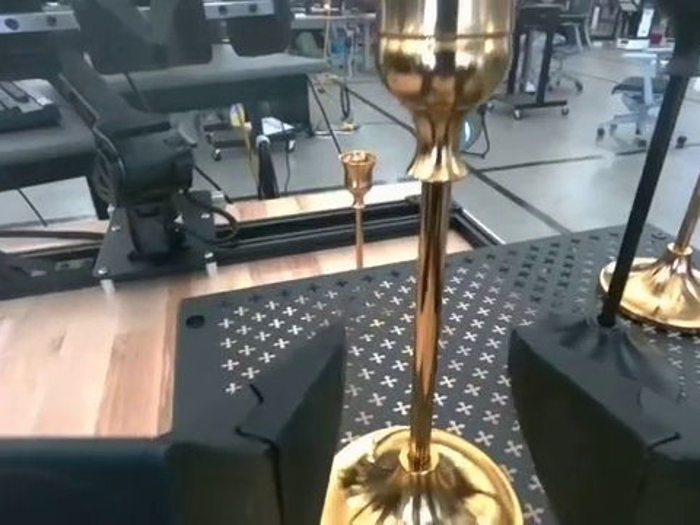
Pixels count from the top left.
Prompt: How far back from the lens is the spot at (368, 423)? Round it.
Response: roughly 7 inches

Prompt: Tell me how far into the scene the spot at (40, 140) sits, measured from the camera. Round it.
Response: roughly 29 inches

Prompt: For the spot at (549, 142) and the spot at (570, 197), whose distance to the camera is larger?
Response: the spot at (549, 142)

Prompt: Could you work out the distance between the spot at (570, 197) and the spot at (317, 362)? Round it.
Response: roughly 115 inches

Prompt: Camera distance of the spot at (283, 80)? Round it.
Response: roughly 36 inches

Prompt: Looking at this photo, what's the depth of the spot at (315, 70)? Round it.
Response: roughly 37 inches

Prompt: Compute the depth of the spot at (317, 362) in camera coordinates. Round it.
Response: roughly 3 inches

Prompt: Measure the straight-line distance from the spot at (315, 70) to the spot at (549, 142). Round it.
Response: roughly 120 inches

